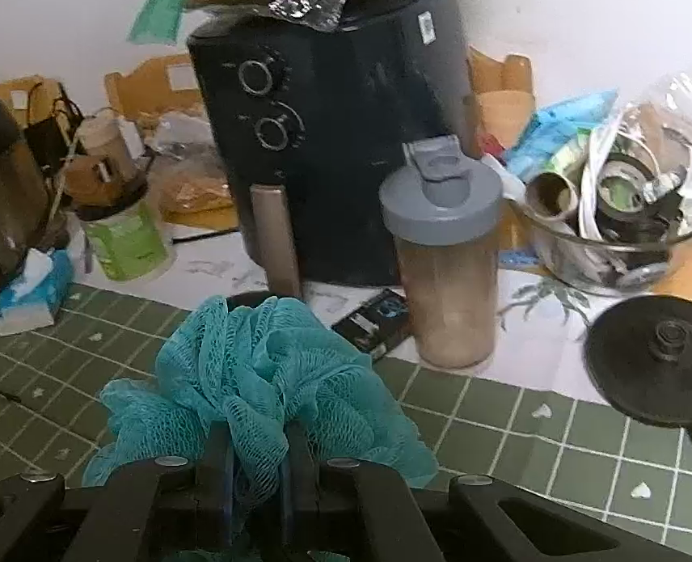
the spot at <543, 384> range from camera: 47.3 centimetres
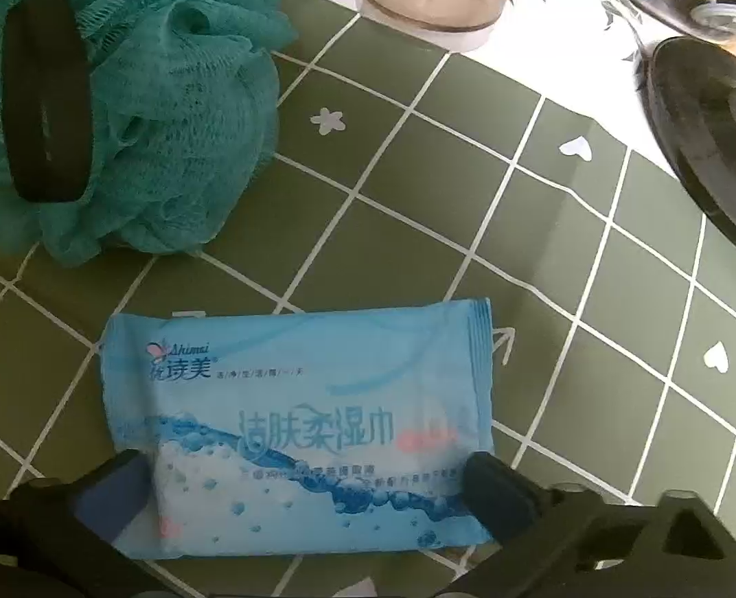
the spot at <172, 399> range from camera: 13.6 centimetres
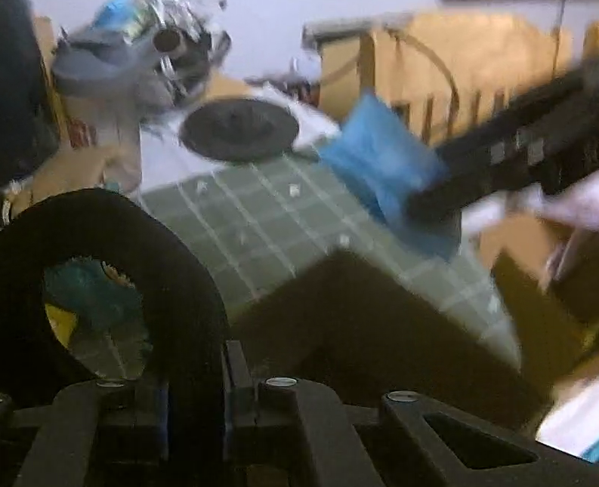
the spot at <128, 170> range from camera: 57.2 centimetres
